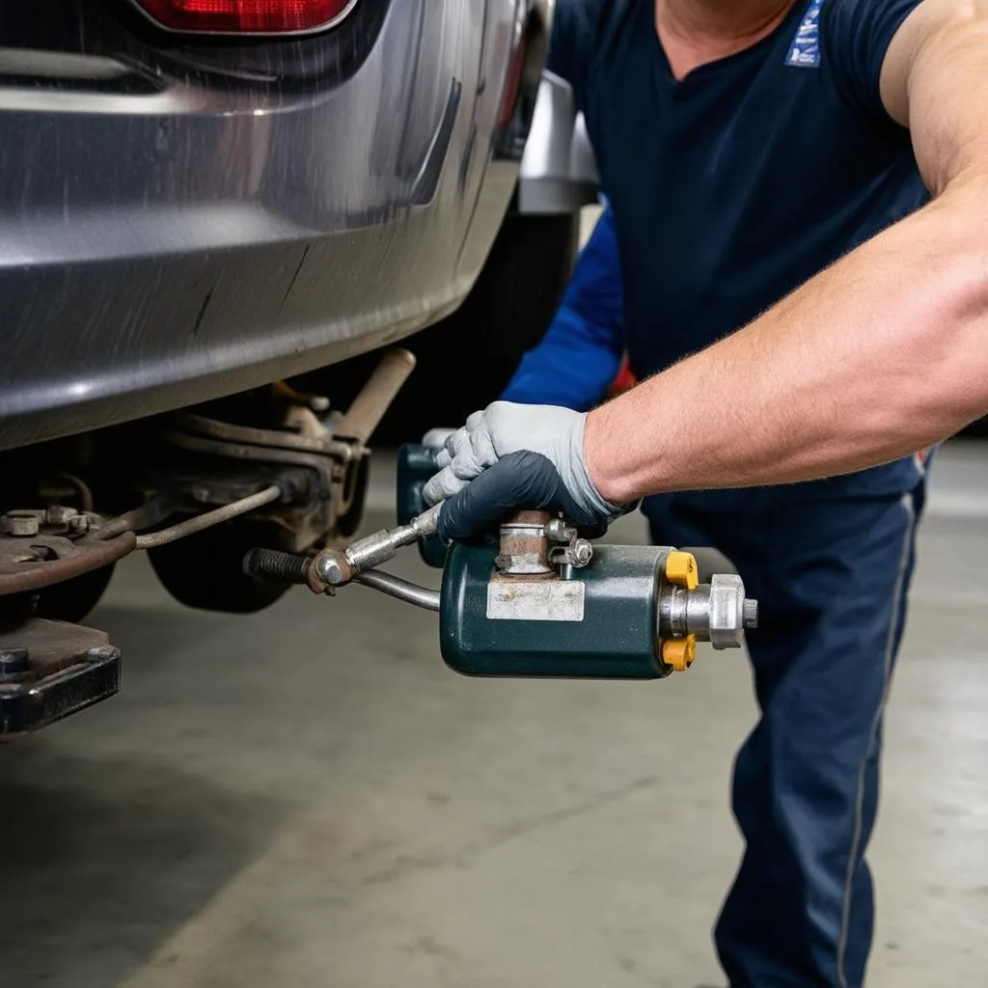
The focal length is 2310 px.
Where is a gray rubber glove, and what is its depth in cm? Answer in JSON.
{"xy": [517, 470], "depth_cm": 167.1}
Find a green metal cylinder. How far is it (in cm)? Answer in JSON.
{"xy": [554, 617], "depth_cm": 168.6}
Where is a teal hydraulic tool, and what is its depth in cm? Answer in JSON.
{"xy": [544, 597], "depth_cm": 168.8}
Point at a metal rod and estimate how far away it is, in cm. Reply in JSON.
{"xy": [208, 519], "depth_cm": 200.0}
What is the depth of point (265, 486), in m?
2.154
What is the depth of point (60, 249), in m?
1.602
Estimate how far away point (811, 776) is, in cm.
214.5
